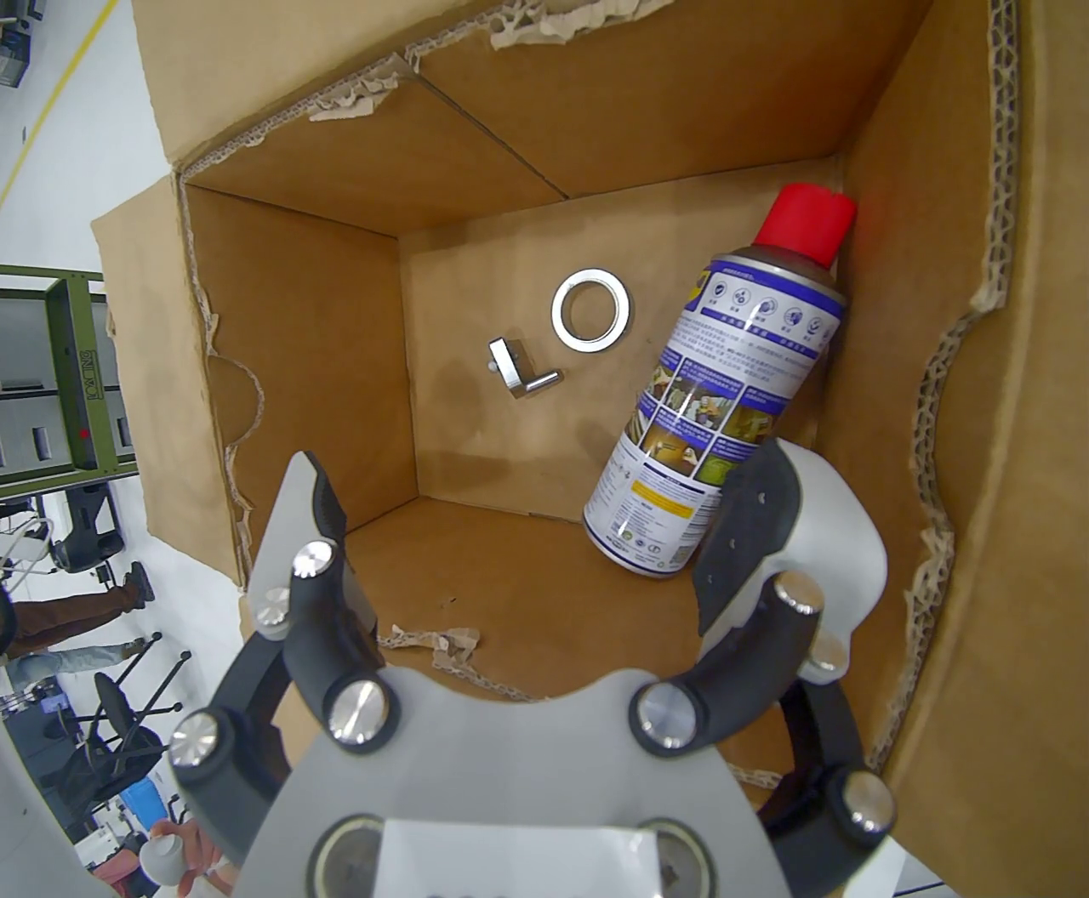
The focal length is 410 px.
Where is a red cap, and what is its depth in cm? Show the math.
Location: (806, 224)
Opposite edges: (770, 208), (844, 236)
Apparent span = √((844 − 770)² + (236 − 208)²) = 79 px
True span ≈ 3.3 cm
Distance = focal length × true span ÷ apparent span = 410 × 3.3 ÷ 79 = 17.1 cm
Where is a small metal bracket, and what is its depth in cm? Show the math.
Location: (510, 369)
Opposite edges: (489, 351), (543, 388)
Apparent span = √((543 − 489)² + (388 − 351)²) = 65 px
True span ≈ 4.3 cm
Distance = focal length × true span ÷ apparent span = 410 × 4.3 ÷ 65 = 27.1 cm
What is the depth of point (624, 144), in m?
0.18
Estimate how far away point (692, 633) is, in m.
0.18
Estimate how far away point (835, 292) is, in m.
0.16
